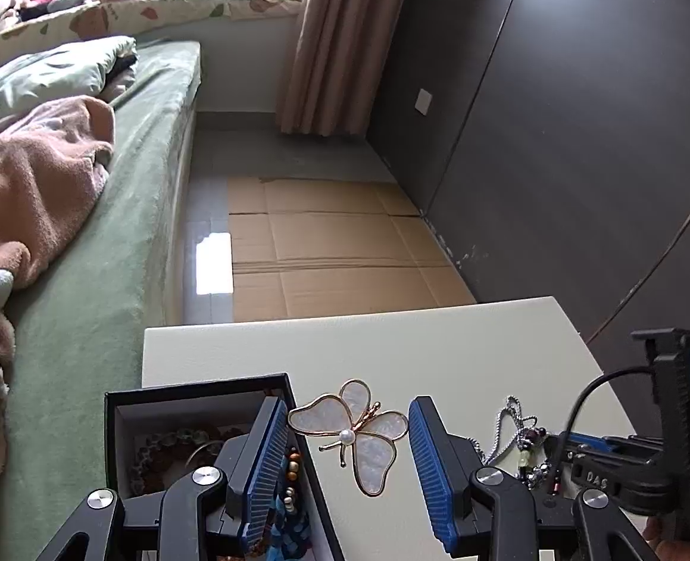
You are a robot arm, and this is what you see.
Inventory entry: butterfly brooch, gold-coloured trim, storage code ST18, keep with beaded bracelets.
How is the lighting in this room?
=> Soft daylight lights the room, with a bright reflection on the floor tiles.
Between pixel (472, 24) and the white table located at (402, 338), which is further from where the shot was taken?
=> pixel (472, 24)
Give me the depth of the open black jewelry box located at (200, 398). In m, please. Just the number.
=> 0.181
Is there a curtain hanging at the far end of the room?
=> Yes, there is.
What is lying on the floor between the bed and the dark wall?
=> Flattened cardboard
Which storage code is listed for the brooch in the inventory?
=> ST18
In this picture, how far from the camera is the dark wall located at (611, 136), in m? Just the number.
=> 0.580
